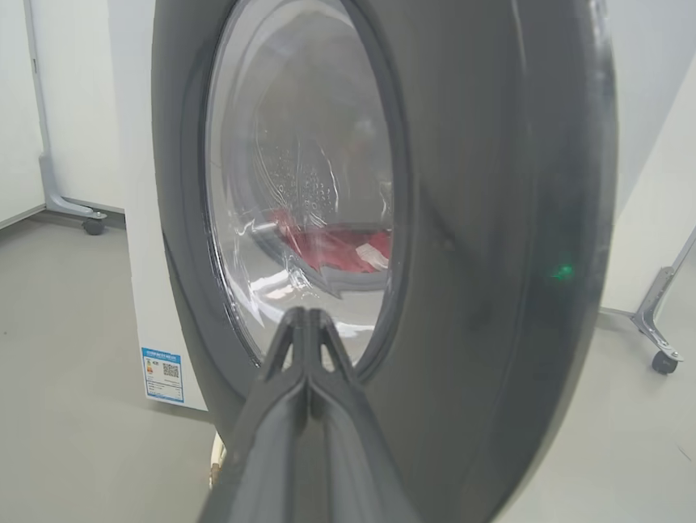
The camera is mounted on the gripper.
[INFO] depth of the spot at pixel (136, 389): 657 mm
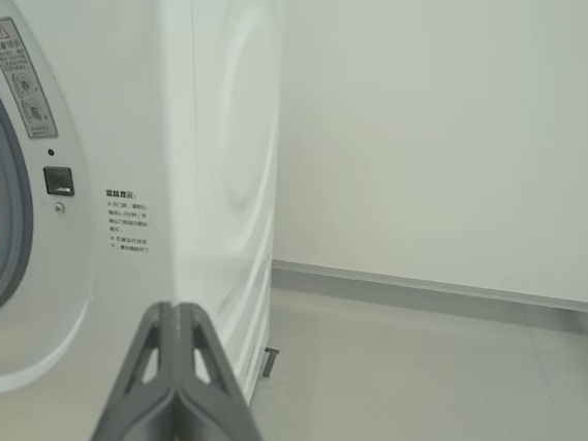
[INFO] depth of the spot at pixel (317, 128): 904 mm
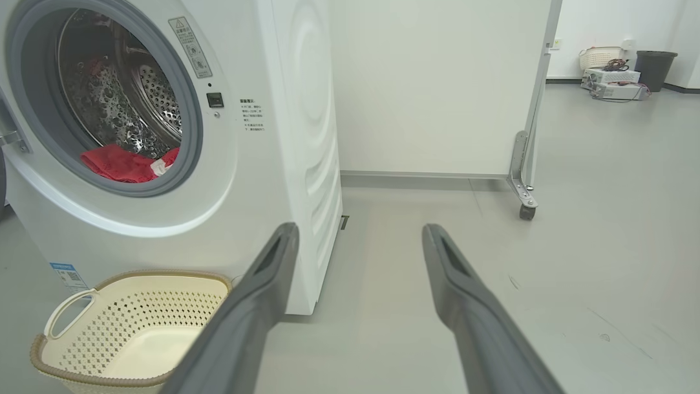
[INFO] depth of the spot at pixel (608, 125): 1725 mm
